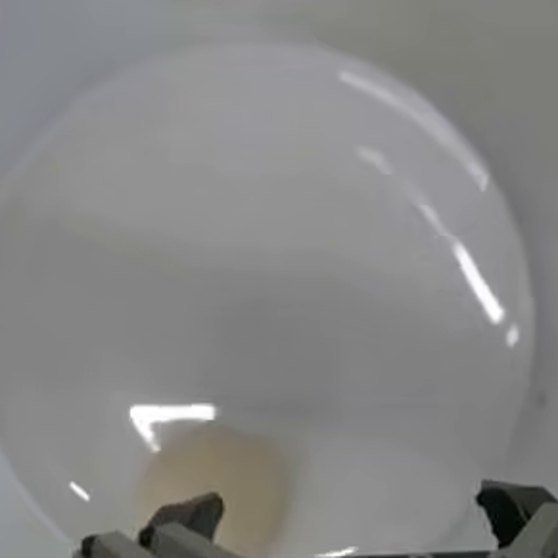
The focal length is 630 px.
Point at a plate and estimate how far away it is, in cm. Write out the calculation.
Pixel: (257, 265)
Edge pixels: (240, 522), (276, 44)
Span in the image = √((276 − 240)² + (522 − 44)²) = 479 px
True span ≈ 27.0 cm
Distance = focal length × true span / span in the image = 630 × 27.0 / 479 = 35.5 cm
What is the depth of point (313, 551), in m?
0.377
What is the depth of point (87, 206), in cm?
35.5
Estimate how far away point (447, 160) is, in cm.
36.2
